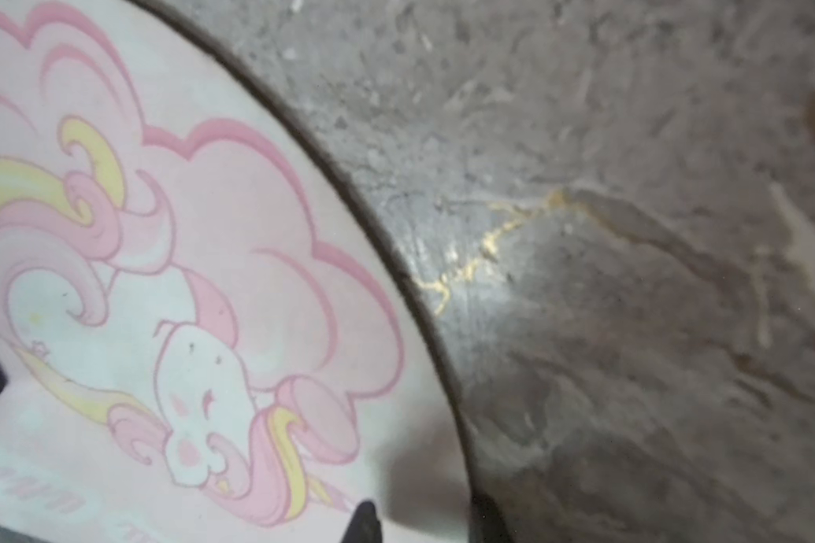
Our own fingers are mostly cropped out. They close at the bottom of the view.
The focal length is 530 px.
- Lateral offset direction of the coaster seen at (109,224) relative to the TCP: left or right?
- Left!
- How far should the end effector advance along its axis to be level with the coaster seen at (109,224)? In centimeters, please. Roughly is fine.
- It's 4cm.
